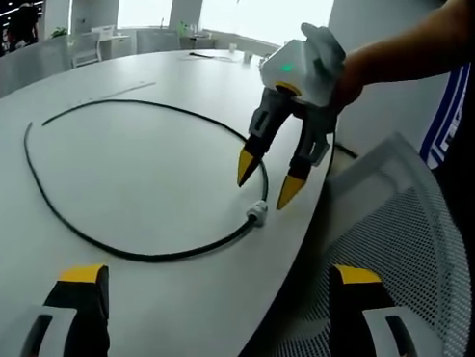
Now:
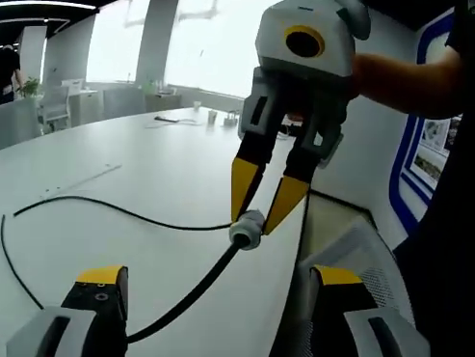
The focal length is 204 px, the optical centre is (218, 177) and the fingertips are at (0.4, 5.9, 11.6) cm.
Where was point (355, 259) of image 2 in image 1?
[390, 169]
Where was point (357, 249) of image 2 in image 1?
[392, 160]
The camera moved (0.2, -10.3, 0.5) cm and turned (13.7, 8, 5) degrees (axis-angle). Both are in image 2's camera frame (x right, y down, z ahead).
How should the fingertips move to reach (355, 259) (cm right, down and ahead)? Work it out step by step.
In image 1: (390, 169)
Lens distortion: too large to triangulate
Depth by eye ≈ 25.3 cm
Right of the camera ≈ 21.8 cm
Down from the camera ≈ 13.0 cm
Offset = (right, down, depth) - fingertips = (21.8, 13.0, 25.3) - (0.4, 5.9, 11.6) = (21.4, 7.1, 13.7) cm
Is that point where the fingertips would close? no
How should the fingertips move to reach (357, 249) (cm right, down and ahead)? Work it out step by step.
In image 1: (392, 160)
Lens distortion: too large to triangulate
Depth by eye ≈ 25.8 cm
Right of the camera ≈ 22.5 cm
Down from the camera ≈ 11.6 cm
Offset = (right, down, depth) - fingertips = (22.5, 11.6, 25.8) - (0.4, 5.9, 11.6) = (22.1, 5.7, 14.2) cm
Is that point where the fingertips would close? no
